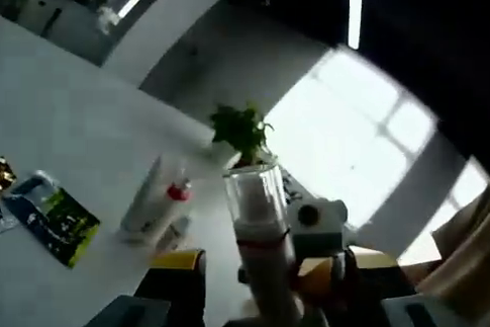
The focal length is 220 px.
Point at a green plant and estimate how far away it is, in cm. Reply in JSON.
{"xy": [241, 129], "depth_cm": 107.3}
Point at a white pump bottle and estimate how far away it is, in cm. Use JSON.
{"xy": [259, 235], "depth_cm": 11.2}
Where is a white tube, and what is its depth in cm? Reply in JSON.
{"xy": [144, 199], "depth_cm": 26.9}
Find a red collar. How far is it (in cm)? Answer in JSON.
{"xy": [177, 190], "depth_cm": 31.9}
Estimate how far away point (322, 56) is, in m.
2.485
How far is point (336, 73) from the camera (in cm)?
240.8
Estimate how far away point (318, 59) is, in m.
2.490
